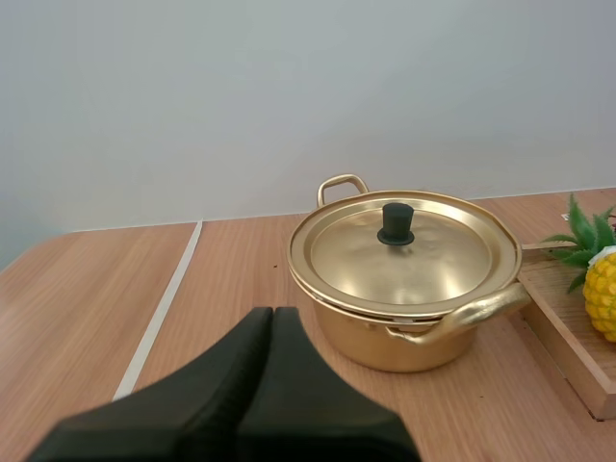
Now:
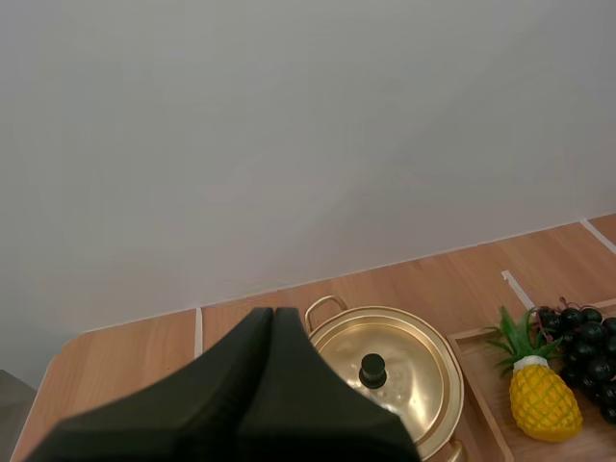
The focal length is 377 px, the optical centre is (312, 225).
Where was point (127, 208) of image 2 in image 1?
[144, 59]
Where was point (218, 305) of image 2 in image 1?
[222, 221]
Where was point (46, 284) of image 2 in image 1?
[44, 151]
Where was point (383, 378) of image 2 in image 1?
[410, 238]
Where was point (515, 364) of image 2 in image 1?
[591, 261]
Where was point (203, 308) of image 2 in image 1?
[205, 222]
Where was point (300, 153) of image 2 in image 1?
[337, 17]
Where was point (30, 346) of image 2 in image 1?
[12, 240]
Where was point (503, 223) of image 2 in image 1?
[563, 169]
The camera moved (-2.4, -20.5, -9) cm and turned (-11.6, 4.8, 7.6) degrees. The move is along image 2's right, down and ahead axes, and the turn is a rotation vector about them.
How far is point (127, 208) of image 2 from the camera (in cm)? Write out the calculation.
In image 1: (144, 59)
Lens distortion: small
Corrected for the turn = (144, 59) rotated by (11.6, -4.8, -7.6) degrees = (52, -22)
Parallax in y = -22 − 208 = -230 px
Pixels from centre = -22 − 225 = -247 px
Depth = (focal length × move down − pixels from centre × move ahead) / parallax = (377 × (-20.5) − (-247) × (-9)) / (-230) = (-7728.5 − 2223) / (-230) = -9951.5 / (-230) = 43.3 cm
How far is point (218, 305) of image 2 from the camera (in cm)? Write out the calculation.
In image 1: (222, 221)
Lens distortion: small
Corrected for the turn = (222, 221) rotated by (11.6, -4.8, -7.6) degrees = (181, 157)
Parallax in y = 157 − 305 = -148 px
Pixels from centre = 157 − 225 = -68 px
Depth = (focal length × move down − pixels from centre × move ahead) / parallax = (377 × (-20.5) − (-68) × (-9)) / (-148) = (-7728.5 − 612) / (-148) = -8340.5 / (-148) = 56.4 cm
